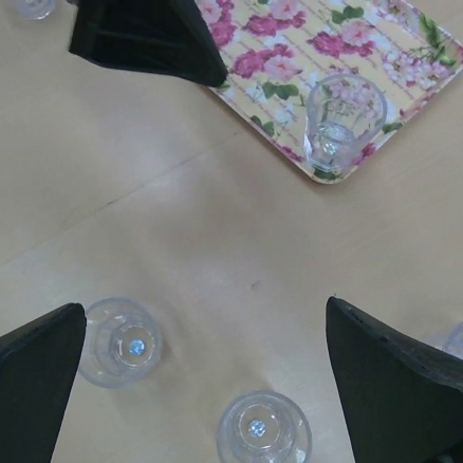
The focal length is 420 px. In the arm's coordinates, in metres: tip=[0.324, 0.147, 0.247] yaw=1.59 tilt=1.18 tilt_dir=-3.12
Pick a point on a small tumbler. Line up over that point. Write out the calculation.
Small tumbler: pixel (347, 106)
Going straight down, the gripper lands at: (219, 356)
Offset right in the picture: about 0.131 m
Offset up in the picture: about 0.239 m
Picture right, in the arm's axes = (cos(yaw), sin(yaw)) = (cos(1.59), sin(1.59)) = (-0.019, 1.000)
Picture up, in the arm's axes = (-sin(yaw), cos(yaw)) = (-1.000, -0.019)
Move = offset right * picture right + offset up * picture up = 0.131 * (-0.019, 1.000) + 0.239 * (-1.000, -0.019) = (-0.241, 0.126) m
New position = tip + move = (0.324, 0.147) + (-0.241, 0.126) = (0.083, 0.273) m
Length of the move = sqrt((-0.241)^2 + 0.126^2) = 0.272 m
Lined up before moving (within 0.02 m)? 0.272 >= 0.02, so no
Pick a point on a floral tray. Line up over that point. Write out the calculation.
Floral tray: pixel (278, 44)
Going straight down, the gripper lands at: (219, 356)
Offset right in the picture: about 0.067 m
Offset up in the picture: about 0.314 m
Picture right, in the arm's axes = (cos(yaw), sin(yaw)) = (cos(1.59), sin(1.59)) = (-0.019, 1.000)
Picture up, in the arm's axes = (-sin(yaw), cos(yaw)) = (-1.000, -0.019)
Move = offset right * picture right + offset up * picture up = 0.067 * (-0.019, 1.000) + 0.314 * (-1.000, -0.019) = (-0.315, 0.061) m
New position = tip + move = (0.324, 0.147) + (-0.315, 0.061) = (0.009, 0.208) m
Length of the move = sqrt((-0.315)^2 + 0.061^2) = 0.321 m
Lined up before moving (within 0.02 m)? 0.321 >= 0.02, so no
